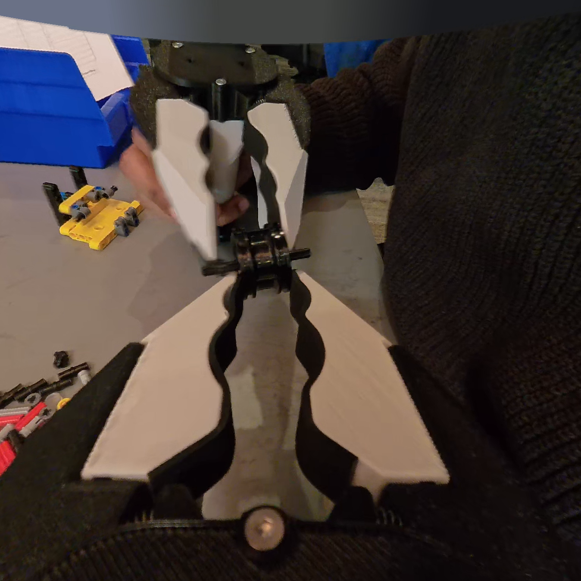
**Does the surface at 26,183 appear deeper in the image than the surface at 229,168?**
Yep.

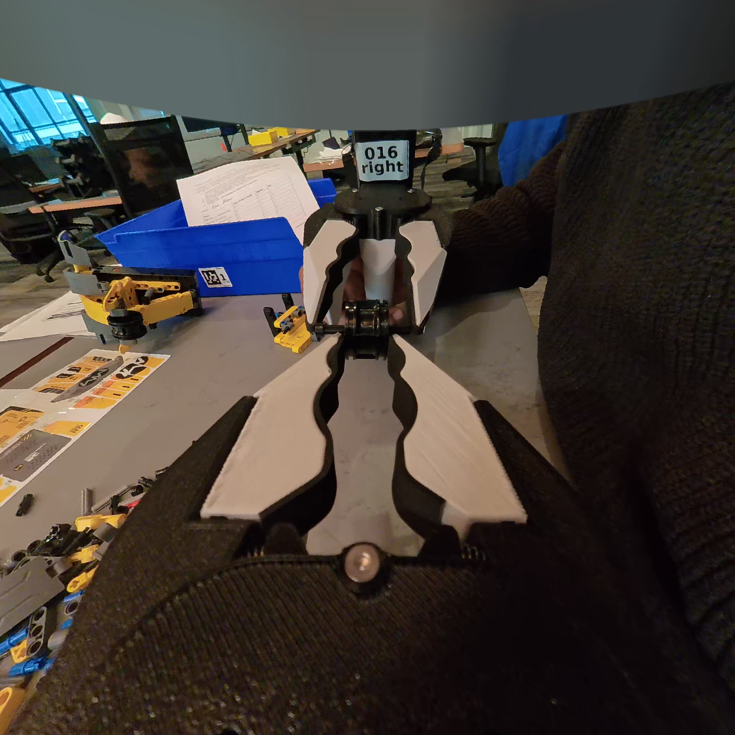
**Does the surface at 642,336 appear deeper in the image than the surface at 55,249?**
Nope.

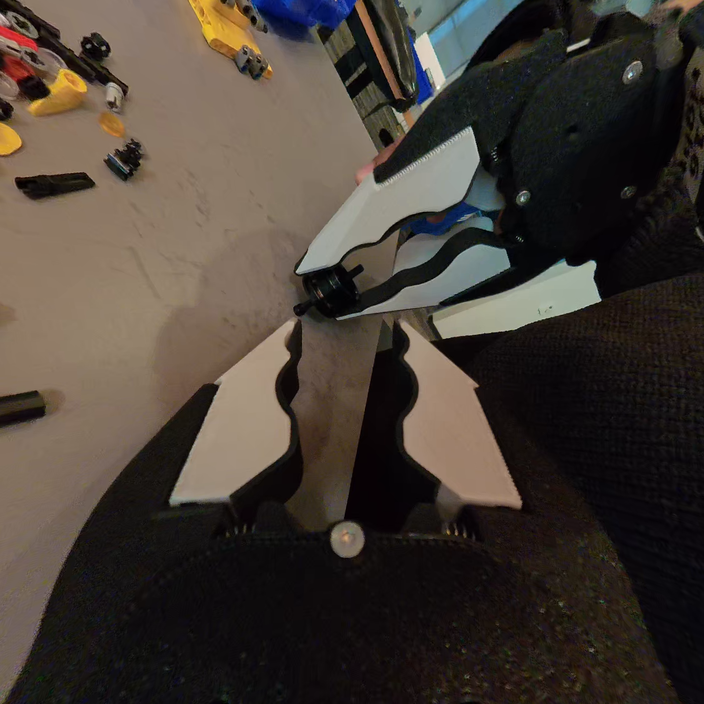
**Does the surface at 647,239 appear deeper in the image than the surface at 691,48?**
Yep.

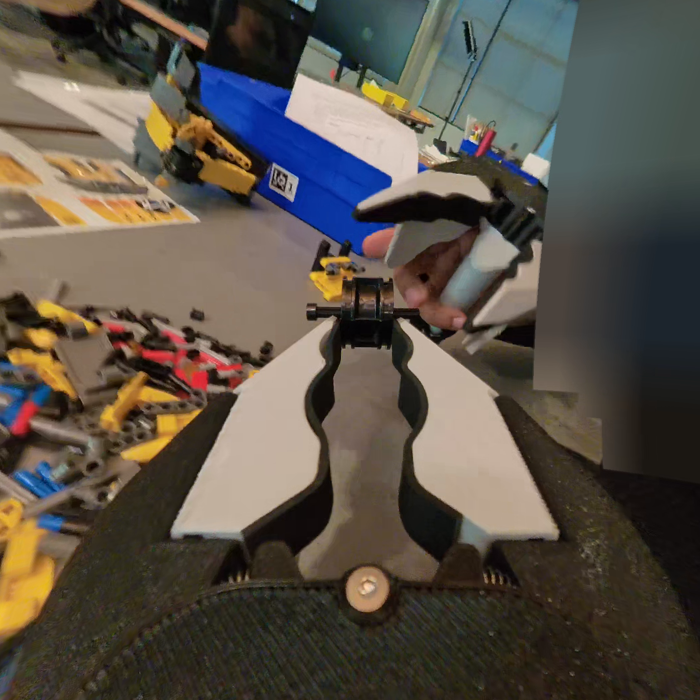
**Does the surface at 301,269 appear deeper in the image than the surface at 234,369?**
Yep.

